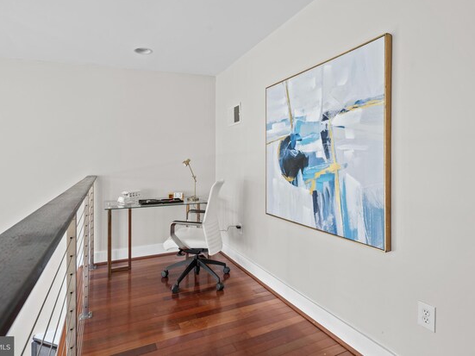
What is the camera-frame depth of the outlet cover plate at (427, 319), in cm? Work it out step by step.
Edges: (418, 301), (434, 332)
Physical size across the line of sight ≈ 17.5 cm
Apparent size = √((434 − 418)² + (332 − 301)²) = 35 px
Focal length ≈ 290 px
Distance from the camera = focal length × physical size ÷ apparent size = 290 × 17.5 ÷ 35 = 145.0 cm
